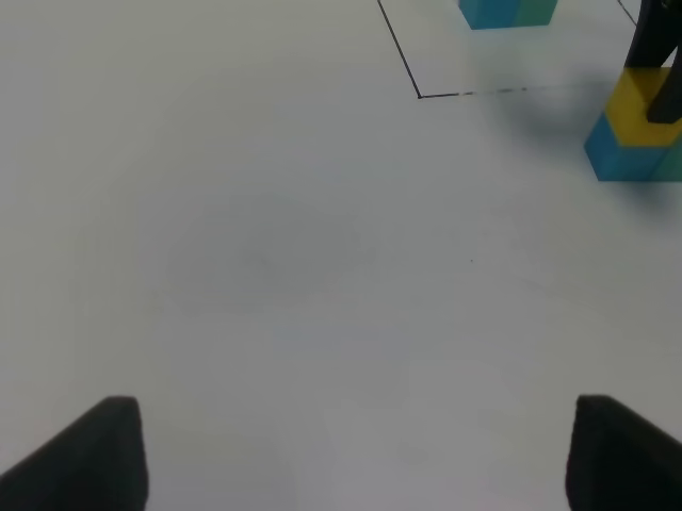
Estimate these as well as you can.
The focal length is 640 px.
The lateral and vertical move bringing the gripper in line with the yellow cube at (637,85) is 8 inches right and 0 inches up.
In this image, the depth of the yellow cube at (637,85) is roughly 18 inches.
